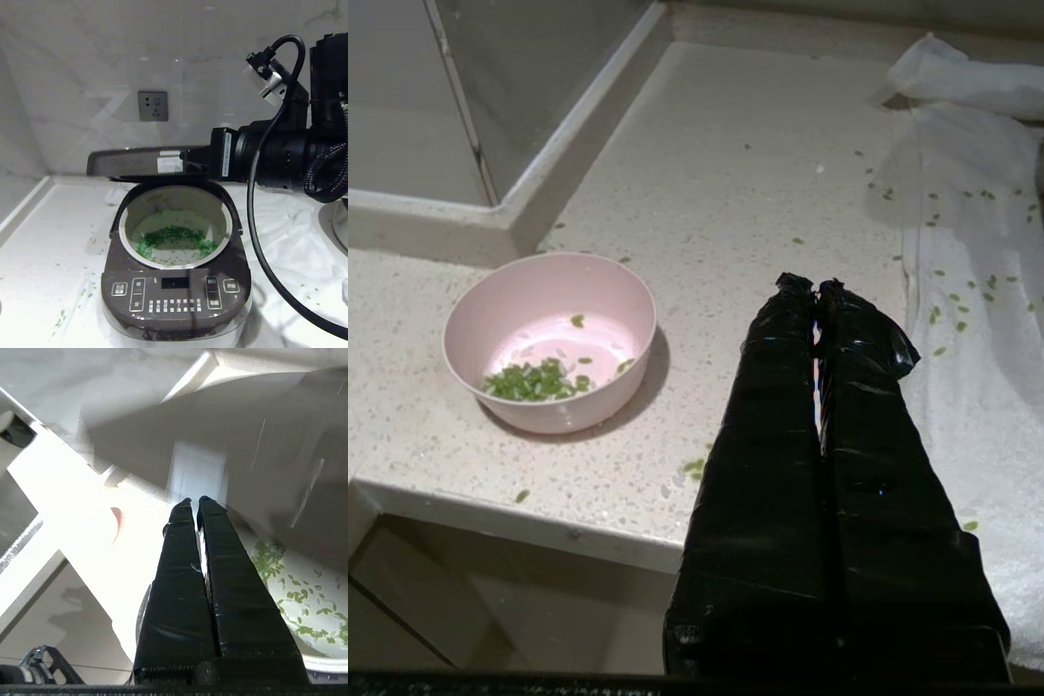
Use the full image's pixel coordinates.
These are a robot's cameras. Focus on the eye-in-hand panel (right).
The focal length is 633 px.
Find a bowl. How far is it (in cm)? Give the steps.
Location: (555, 319)
Opposite edges: (486, 407), (625, 268)
Span in the image = √((625 - 486)² + (407 - 268)²) = 197 px
Real span ≈ 11.8 cm
Distance from the camera = focal length · real span / span in the image = 633 · 11.8 / 197 = 37.9 cm
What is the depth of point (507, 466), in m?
0.35
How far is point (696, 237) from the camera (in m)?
0.48
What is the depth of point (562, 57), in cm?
48.7
